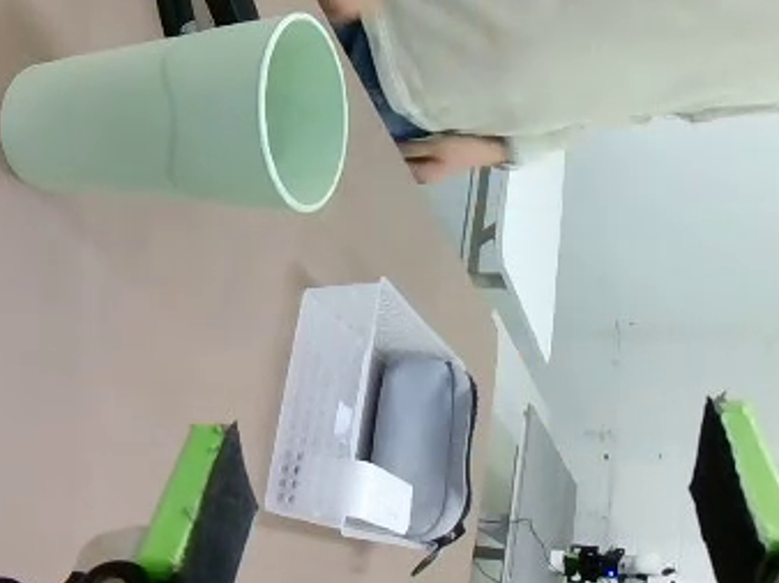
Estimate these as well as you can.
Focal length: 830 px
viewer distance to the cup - 335 mm
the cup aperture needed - 72 mm
